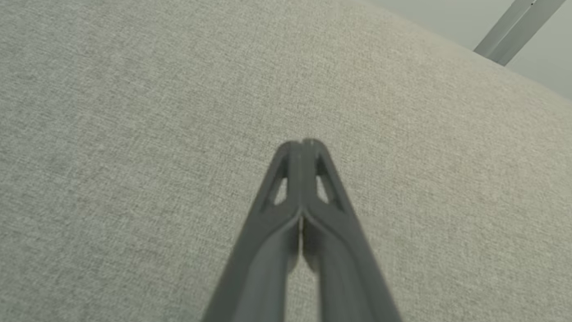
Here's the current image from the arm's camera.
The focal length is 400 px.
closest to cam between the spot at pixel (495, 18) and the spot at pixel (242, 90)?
spot at pixel (242, 90)
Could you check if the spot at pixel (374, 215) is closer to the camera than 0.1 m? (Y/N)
N
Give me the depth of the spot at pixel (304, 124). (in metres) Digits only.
0.232
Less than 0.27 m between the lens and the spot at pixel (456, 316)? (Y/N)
Y
